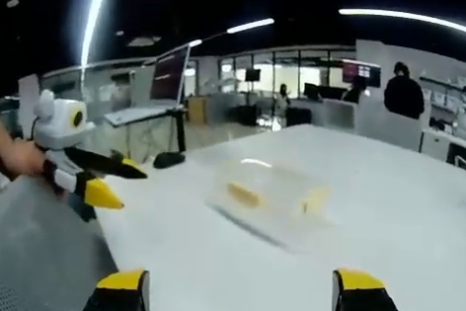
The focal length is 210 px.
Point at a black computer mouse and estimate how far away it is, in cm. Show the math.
Location: (168, 158)
Edge pixels: (154, 160), (184, 160)
Size in the image = 184 − 154 = 30 px
Real size ≈ 9.0 cm
Depth = focal length × real size / size in the image = 210 × 9.0 / 30 = 63.0 cm
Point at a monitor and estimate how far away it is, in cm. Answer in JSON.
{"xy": [168, 83], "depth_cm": 76.0}
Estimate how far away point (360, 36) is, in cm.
381.7
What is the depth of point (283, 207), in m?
0.282
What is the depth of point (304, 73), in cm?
480.3
